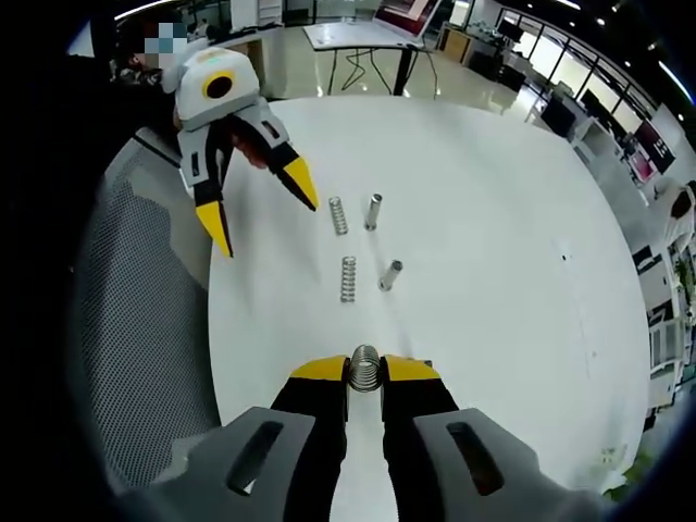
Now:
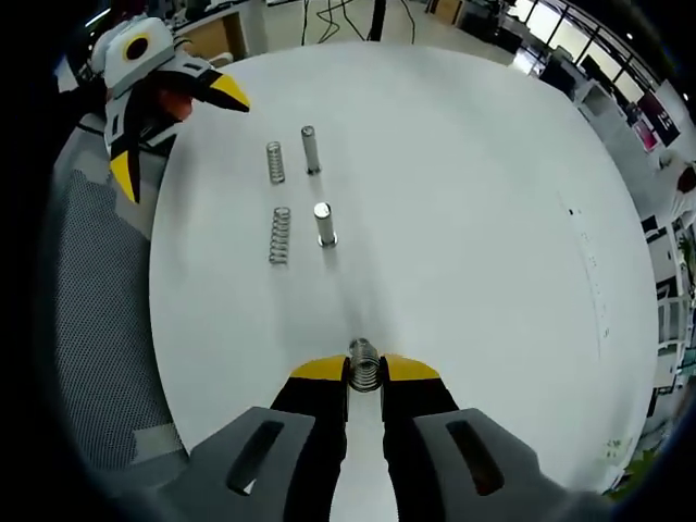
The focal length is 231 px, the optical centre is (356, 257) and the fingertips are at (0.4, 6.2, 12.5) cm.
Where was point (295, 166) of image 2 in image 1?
[353, 220]
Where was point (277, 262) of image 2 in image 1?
[347, 301]
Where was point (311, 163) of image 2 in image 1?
[370, 220]
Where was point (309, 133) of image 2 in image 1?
[376, 200]
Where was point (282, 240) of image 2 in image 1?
[350, 283]
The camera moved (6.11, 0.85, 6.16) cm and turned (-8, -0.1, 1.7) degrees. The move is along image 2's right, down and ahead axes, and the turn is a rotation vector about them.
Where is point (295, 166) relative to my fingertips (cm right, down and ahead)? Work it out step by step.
Match in image 1: (353, 220)
Lens distortion: too large to triangulate
Depth ≈ 22.8 cm
Right of the camera ≈ -6.6 cm
Down from the camera ≈ -9.7 cm
From the fingertips = (right, down, depth) - fingertips = (-6.6, -9.7, 22.8) - (0.4, 6.2, 12.5) = (-7.0, -15.9, 10.3) cm
Between the fingers? no
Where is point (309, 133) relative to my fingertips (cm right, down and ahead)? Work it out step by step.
Match in image 1: (376, 200)
Lens distortion: too large to triangulate
Depth ≈ 17.3 cm
Right of the camera ≈ -4.0 cm
Down from the camera ≈ -10.6 cm
From the fingertips = (right, down, depth) - fingertips = (-4.0, -10.6, 17.3) - (0.4, 6.2, 12.5) = (-4.4, -16.8, 4.8) cm
Between the fingers? no
